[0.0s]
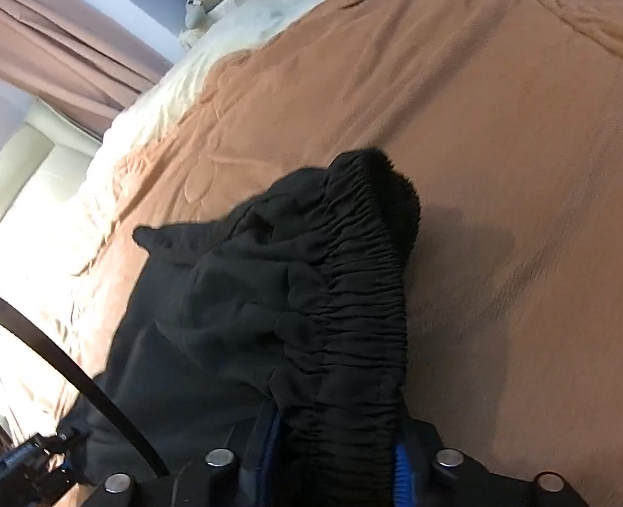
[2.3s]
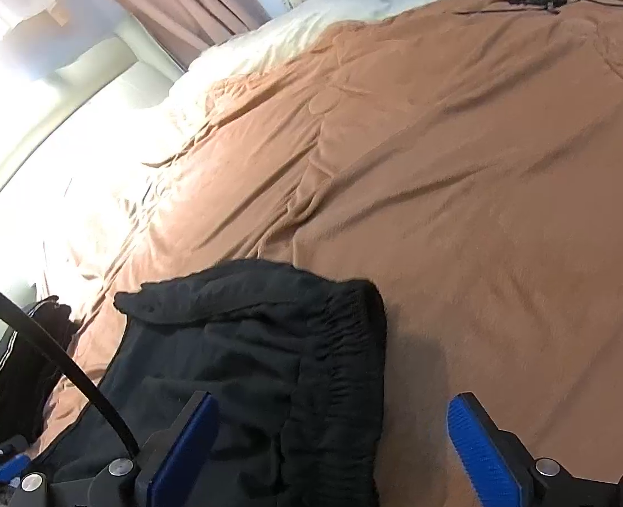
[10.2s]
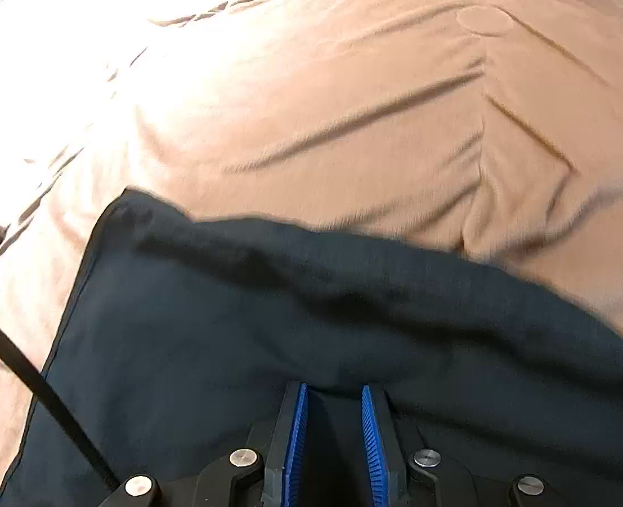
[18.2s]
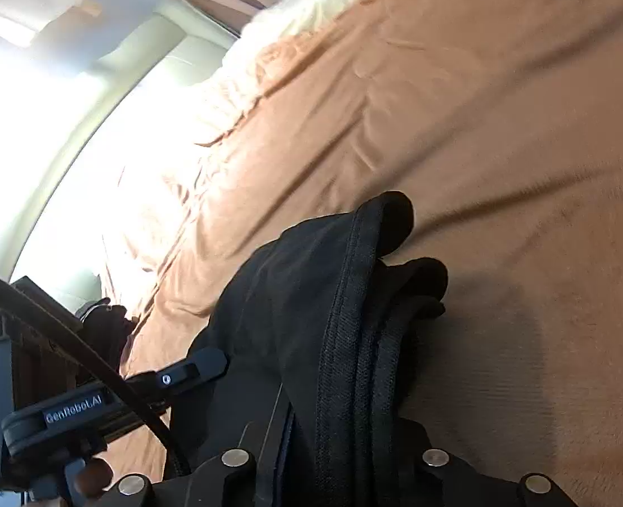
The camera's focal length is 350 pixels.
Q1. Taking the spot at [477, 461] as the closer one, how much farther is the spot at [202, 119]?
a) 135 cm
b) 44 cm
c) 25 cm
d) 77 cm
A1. d

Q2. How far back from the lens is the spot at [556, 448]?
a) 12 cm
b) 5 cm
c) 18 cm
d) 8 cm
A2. d

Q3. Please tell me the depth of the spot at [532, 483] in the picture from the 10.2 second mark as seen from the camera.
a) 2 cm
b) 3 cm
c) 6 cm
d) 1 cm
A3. c

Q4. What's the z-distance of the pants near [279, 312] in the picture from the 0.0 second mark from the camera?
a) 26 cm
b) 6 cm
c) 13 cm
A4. c

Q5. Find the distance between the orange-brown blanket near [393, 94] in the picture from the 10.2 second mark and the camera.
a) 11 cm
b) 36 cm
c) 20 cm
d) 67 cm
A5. c

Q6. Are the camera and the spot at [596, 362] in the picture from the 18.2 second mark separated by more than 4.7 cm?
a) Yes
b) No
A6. a

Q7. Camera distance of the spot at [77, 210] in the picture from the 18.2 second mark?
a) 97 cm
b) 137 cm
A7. a

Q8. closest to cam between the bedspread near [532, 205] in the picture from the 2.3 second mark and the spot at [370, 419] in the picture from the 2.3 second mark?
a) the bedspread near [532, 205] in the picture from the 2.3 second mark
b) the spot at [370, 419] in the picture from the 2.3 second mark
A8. b

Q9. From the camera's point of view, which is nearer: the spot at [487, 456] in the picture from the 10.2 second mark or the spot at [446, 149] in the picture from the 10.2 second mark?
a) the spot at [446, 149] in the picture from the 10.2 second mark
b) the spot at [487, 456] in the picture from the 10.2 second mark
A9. b

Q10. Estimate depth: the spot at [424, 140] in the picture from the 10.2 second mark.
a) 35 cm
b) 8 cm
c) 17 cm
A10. c

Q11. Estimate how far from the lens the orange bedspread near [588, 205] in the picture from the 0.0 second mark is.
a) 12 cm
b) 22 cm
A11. a

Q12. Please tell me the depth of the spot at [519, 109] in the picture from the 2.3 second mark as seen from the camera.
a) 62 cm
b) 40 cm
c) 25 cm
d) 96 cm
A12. c

